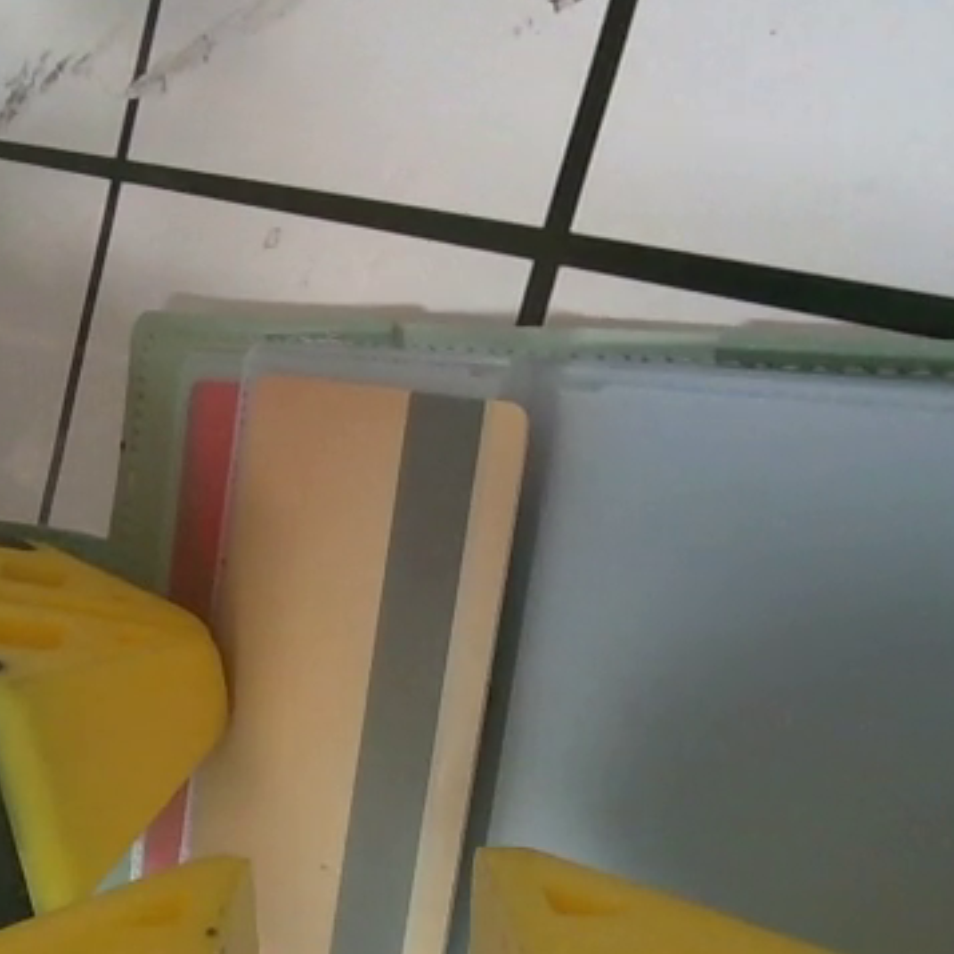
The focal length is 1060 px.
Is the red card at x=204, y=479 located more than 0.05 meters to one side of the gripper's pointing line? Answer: No
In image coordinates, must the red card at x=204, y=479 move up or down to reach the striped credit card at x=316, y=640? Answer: Down
